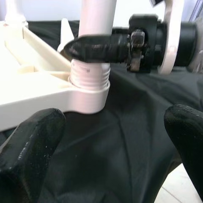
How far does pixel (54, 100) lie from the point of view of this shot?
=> Approximately 0.185 meters.
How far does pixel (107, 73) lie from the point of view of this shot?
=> Approximately 0.191 meters.
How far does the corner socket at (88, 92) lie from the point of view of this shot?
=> Approximately 0.187 meters.
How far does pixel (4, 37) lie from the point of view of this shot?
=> Approximately 0.336 meters.
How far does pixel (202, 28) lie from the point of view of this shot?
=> Approximately 0.147 meters.
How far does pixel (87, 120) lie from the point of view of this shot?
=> Approximately 0.194 meters.
